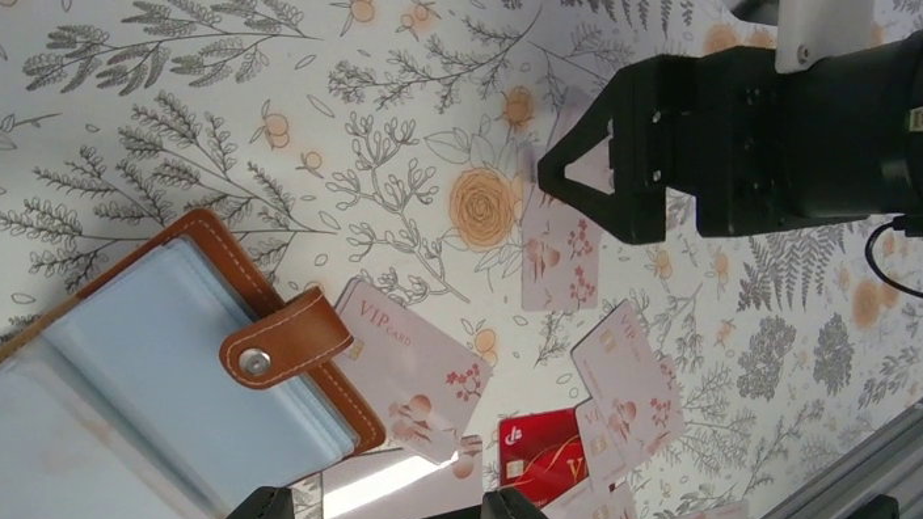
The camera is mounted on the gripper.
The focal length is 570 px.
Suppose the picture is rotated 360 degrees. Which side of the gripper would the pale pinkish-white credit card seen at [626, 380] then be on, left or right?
right
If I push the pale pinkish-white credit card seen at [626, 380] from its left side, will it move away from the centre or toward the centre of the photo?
away from the centre
